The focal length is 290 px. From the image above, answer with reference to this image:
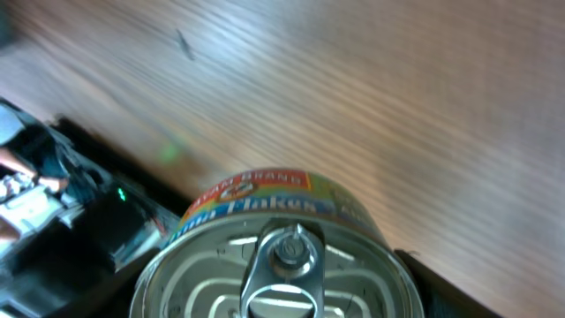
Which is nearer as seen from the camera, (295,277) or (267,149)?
(295,277)

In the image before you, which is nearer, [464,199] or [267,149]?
[464,199]

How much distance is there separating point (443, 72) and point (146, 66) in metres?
0.185

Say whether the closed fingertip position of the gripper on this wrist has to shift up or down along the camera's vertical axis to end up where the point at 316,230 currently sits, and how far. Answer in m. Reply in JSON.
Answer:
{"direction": "up", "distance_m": 0.017}

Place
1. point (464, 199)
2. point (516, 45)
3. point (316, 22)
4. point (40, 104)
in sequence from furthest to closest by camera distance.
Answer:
point (40, 104)
point (464, 199)
point (316, 22)
point (516, 45)

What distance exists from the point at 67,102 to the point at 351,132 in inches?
12.83

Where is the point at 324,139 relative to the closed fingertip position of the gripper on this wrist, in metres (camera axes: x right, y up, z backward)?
(0.026, 0.046, -0.069)

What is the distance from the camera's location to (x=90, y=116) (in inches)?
12.25

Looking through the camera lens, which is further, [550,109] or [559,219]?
[559,219]

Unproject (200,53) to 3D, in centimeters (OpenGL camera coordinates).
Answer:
(-4.6, 6.1, -16.7)

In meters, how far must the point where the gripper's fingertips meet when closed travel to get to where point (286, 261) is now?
0.025

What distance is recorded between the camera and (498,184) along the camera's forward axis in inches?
5.05

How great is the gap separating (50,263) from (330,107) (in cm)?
25.6

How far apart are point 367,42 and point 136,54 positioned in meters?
0.160

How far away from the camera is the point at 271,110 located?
16.9 centimetres

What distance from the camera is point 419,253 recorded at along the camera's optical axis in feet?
0.616

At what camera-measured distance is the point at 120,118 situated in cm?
27.8

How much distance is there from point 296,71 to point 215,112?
0.077 meters

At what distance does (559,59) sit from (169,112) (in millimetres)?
223

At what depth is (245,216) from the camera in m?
0.070

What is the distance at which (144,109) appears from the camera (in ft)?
0.793

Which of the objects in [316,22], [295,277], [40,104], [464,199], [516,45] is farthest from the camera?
[40,104]

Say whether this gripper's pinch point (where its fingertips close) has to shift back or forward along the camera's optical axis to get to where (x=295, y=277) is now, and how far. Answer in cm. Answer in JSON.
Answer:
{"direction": "back", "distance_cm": 2.3}

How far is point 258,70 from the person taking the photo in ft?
0.506

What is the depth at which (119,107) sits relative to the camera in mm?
263

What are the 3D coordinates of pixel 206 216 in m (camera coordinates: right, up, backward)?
(-0.019, -0.015, -0.073)

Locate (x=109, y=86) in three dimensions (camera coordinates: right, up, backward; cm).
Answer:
(-14.8, 6.2, -24.6)
